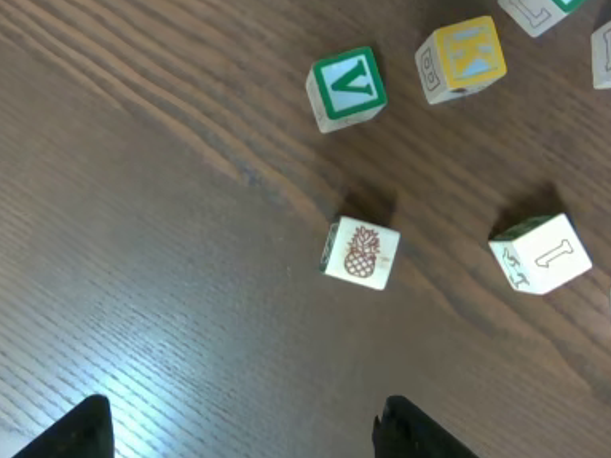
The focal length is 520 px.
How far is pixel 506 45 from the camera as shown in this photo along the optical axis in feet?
0.982

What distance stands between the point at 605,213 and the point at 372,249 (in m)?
0.138

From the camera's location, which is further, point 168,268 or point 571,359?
point 571,359

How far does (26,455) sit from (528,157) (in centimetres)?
29.0

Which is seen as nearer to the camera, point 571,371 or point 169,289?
point 169,289

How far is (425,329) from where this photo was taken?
0.953 ft

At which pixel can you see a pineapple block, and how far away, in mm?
(362, 252), 257 mm

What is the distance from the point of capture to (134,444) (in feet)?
0.893

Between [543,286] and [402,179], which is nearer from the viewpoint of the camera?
[543,286]

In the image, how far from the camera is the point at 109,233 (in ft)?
0.898

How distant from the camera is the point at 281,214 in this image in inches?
11.18

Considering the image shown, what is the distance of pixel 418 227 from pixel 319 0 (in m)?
0.135

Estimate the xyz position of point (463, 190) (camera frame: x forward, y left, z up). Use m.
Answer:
(0.295, -0.084, 0.021)

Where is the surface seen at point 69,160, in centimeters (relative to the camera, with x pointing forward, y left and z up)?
(27.3, 13.0, 3.8)

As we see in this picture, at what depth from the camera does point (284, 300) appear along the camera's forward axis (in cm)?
28.3

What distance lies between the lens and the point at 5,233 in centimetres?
26.8

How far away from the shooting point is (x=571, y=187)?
0.987 feet

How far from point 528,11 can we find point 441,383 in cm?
20.1
